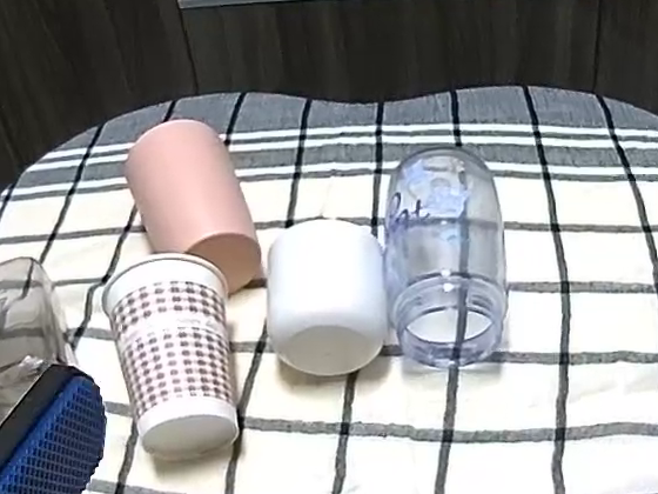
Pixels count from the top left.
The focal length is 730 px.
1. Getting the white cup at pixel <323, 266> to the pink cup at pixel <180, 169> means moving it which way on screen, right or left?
left
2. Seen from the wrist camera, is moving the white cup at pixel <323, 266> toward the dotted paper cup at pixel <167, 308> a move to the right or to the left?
left
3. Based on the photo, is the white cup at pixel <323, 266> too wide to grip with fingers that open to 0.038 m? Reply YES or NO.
YES
